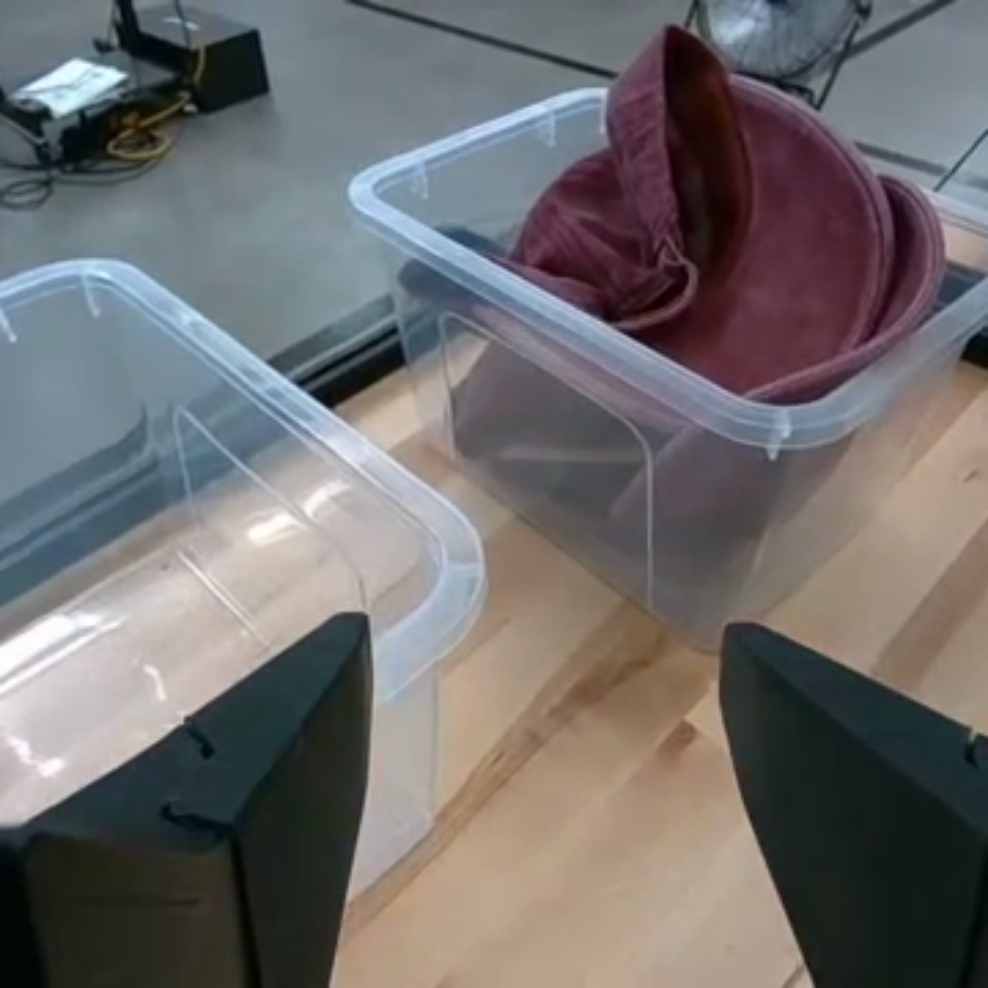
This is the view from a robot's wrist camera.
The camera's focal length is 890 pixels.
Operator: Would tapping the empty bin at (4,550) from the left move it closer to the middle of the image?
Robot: yes
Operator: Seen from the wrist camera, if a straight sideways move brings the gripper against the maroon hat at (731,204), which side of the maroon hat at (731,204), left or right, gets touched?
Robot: left
